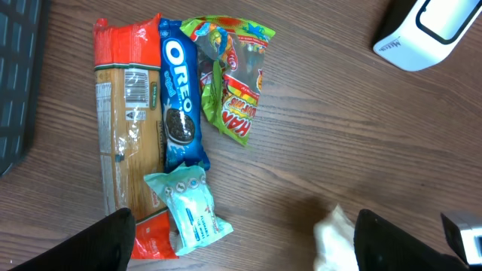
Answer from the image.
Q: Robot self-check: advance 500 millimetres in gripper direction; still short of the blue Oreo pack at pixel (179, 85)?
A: Nope.
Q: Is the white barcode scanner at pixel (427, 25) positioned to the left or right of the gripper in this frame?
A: Going by the photo, right.
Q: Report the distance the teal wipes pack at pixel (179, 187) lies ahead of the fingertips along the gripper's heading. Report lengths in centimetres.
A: Roughly 16.5 centimetres.
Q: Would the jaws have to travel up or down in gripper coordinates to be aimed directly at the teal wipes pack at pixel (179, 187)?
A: For pointing at the teal wipes pack at pixel (179, 187), the required vertical shift in gripper coordinates is down.
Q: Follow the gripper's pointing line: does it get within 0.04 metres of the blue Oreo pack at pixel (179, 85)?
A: Nope.
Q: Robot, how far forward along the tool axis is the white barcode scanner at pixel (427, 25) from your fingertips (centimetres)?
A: The white barcode scanner at pixel (427, 25) is 29.4 centimetres ahead.
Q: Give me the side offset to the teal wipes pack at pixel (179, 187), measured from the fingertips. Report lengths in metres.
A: My estimate is 0.074 metres left.
